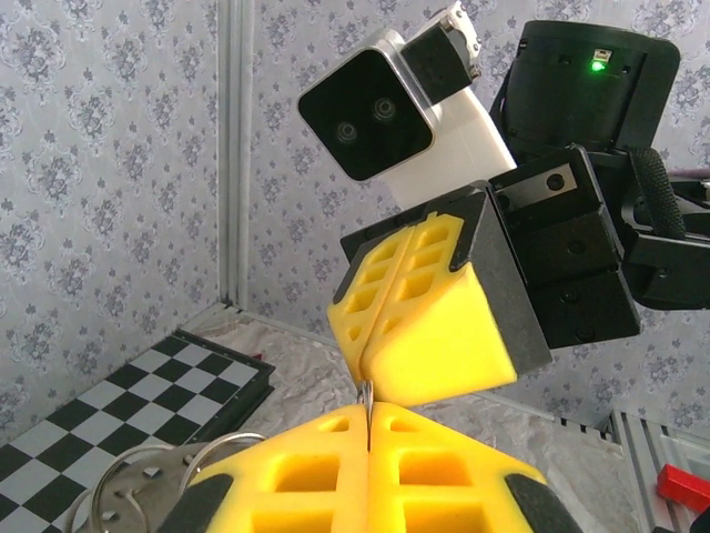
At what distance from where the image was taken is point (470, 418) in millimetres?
653

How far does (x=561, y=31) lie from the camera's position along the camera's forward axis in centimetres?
18.8

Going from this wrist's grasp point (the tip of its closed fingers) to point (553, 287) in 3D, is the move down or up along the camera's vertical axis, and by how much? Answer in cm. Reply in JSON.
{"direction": "up", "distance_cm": 2.8}

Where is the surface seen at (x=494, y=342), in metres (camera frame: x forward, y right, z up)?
(0.111, 0.034, -0.019)

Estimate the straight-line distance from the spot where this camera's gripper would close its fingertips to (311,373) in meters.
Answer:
0.624

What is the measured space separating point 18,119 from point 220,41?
345 mm

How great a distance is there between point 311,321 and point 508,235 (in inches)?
29.33

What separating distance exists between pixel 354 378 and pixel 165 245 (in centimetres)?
67.4

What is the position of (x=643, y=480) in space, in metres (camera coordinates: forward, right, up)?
(0.587, 0.387, -0.291)

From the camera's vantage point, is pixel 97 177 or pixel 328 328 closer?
pixel 97 177

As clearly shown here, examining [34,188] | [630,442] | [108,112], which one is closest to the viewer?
[34,188]

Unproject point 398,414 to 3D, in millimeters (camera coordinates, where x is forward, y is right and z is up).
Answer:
(84, 7, -28)

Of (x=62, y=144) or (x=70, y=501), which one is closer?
(x=70, y=501)

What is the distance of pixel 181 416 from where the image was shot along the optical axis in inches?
20.94

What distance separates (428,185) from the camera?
16.8 cm

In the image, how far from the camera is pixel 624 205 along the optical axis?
0.672 ft

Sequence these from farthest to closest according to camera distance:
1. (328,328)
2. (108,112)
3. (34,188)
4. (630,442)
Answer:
1. (328,328)
2. (630,442)
3. (108,112)
4. (34,188)

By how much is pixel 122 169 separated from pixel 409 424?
2.055 feet

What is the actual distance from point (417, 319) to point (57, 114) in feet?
1.806

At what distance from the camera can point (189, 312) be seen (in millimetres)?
809

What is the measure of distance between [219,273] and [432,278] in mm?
806

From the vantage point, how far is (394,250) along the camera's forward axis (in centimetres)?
14.6

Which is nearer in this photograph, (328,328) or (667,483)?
(667,483)

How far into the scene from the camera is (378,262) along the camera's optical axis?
146 millimetres

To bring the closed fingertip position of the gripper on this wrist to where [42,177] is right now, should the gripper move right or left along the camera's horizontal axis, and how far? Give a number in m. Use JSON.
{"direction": "left", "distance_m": 0.361}

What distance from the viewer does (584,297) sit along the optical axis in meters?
0.148

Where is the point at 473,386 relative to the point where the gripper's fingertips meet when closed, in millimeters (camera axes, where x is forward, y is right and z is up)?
(19, 28, 4)
